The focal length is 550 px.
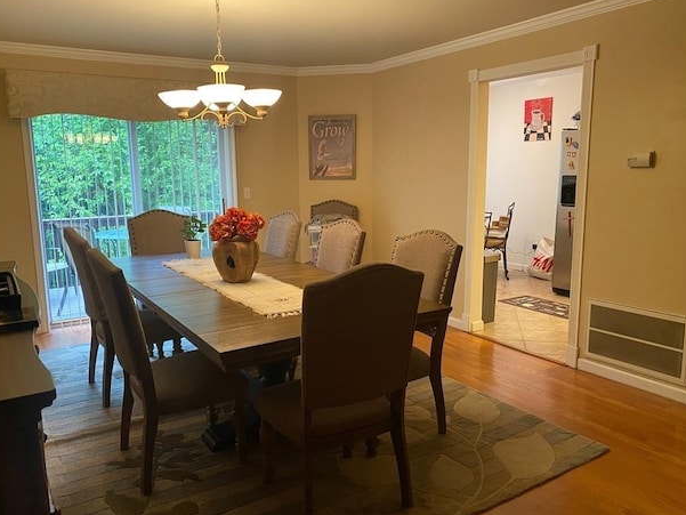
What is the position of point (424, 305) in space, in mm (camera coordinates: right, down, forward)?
(375, 222, 2532)

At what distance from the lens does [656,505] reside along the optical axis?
2.26 metres

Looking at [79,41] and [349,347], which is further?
[79,41]

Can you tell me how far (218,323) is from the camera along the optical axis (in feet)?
7.33

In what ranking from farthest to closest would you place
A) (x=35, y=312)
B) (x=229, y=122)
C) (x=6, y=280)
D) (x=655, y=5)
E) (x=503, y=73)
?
(x=229, y=122), (x=503, y=73), (x=655, y=5), (x=6, y=280), (x=35, y=312)

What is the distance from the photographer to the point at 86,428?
289 cm

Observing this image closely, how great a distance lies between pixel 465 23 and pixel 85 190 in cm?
335

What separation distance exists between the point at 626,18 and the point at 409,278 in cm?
244

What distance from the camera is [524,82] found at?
269 inches

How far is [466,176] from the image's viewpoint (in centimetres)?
447

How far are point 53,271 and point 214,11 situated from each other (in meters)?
2.69

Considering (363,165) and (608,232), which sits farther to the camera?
(363,165)

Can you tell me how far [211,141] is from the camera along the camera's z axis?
5.18 meters

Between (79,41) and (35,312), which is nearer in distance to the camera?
(35,312)

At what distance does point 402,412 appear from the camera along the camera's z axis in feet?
7.13

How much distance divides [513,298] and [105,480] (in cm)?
444

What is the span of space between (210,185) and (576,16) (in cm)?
335

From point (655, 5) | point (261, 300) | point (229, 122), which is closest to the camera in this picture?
point (261, 300)

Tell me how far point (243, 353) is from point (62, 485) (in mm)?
1161

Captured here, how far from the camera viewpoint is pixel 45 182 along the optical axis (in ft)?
14.8

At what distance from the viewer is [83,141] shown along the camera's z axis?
15.1ft

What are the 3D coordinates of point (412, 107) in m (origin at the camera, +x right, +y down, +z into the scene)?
(0.62, -1.34, 4.91)

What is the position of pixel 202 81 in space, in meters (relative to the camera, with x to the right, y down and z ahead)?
(-1.29, -1.62, 5.03)
